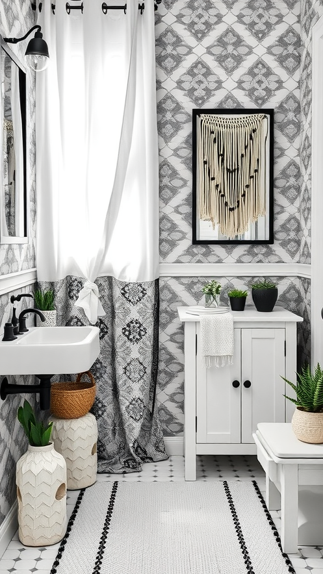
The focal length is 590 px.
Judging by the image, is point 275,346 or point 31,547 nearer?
point 31,547

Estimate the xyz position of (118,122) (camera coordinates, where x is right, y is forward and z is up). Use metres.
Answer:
(-0.24, 3.35, 0.94)

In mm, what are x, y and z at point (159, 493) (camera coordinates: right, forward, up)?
(-10, 2979, -1048)

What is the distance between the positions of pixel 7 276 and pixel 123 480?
1.31 m

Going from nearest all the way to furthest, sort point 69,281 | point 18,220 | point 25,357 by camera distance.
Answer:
point 25,357, point 18,220, point 69,281

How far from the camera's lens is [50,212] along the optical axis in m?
3.35

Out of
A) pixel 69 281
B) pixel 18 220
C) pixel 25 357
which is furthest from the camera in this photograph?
pixel 69 281

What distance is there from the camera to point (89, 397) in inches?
120

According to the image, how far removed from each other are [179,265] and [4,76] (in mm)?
1484

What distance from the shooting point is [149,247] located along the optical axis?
3.38 meters

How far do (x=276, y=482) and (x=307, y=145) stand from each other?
1874 millimetres

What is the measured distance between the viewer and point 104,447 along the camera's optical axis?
11.2 feet

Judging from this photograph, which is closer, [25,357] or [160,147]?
[25,357]

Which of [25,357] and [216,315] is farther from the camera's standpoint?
[216,315]

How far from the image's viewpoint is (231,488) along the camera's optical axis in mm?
3032

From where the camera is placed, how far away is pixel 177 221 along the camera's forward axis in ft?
11.6

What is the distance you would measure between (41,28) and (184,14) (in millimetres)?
839

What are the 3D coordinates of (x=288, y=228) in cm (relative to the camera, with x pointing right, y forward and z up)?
(77, 354, 36)

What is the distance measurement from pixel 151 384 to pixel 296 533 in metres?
1.37

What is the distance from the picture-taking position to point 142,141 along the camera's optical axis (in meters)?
3.37

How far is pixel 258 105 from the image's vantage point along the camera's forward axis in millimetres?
3502

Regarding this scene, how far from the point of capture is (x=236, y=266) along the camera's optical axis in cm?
353

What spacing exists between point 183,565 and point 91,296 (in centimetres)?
152
